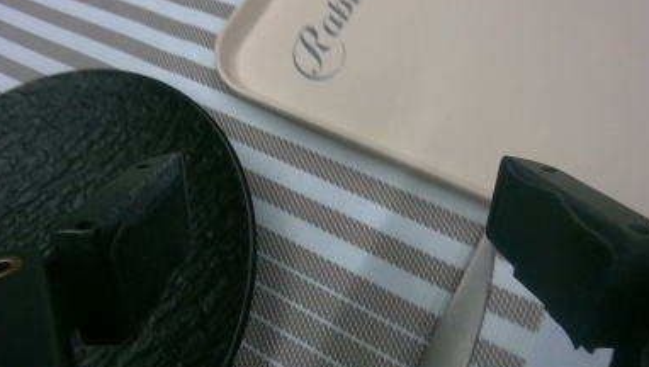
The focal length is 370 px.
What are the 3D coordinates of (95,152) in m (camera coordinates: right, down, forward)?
(-0.116, -0.016, 0.182)

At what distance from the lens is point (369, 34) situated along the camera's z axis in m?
0.202

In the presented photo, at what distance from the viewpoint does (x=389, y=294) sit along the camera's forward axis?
0.530ft

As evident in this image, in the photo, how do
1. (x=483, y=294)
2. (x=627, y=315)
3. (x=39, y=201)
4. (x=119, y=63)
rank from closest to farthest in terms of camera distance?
1. (x=627, y=315)
2. (x=483, y=294)
3. (x=39, y=201)
4. (x=119, y=63)

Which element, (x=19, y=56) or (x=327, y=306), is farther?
(x=19, y=56)

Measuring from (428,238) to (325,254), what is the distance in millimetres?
48

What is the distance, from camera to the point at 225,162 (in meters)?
0.166

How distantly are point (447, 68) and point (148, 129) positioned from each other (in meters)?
0.154

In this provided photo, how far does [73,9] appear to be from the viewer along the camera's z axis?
237 mm

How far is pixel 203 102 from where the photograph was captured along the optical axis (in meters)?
0.203

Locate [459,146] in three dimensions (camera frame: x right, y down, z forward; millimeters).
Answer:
(63, -17, 174)

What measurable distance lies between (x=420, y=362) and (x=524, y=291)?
5.2cm

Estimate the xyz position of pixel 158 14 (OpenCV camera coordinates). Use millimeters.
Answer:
(-104, -106, 227)

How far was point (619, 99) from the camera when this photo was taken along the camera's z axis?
0.573 ft

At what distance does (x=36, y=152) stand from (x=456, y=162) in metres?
0.211

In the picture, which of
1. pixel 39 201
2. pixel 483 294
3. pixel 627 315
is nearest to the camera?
pixel 627 315

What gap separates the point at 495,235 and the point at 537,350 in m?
0.083

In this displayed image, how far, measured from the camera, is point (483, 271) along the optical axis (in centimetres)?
15.9

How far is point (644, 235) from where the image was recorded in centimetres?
6.6

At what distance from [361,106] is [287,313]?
0.347ft

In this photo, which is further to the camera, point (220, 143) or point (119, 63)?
point (119, 63)

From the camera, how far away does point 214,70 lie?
209mm

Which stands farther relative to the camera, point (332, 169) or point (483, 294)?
point (332, 169)
